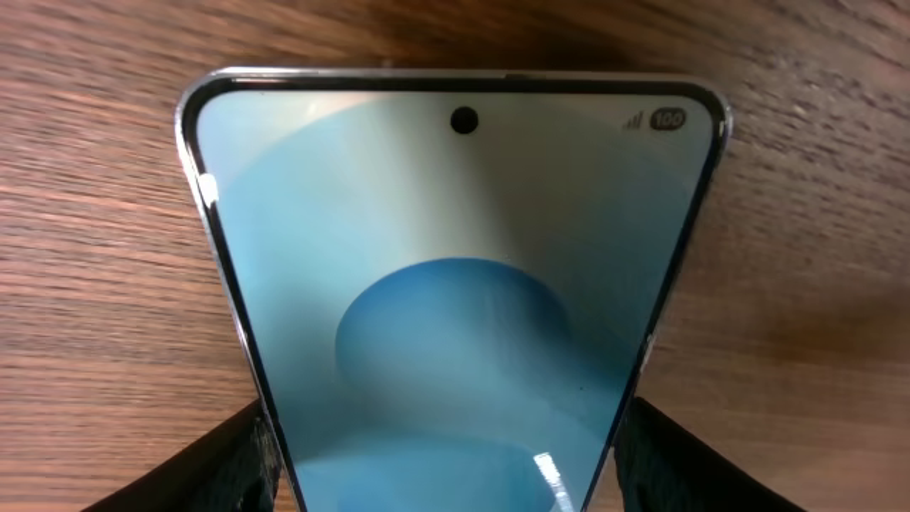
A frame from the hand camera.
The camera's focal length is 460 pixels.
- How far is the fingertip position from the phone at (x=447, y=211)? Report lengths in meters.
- 0.049 meters.
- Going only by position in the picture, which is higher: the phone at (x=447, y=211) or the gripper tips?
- The phone at (x=447, y=211).
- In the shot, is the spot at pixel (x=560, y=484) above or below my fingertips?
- Below.
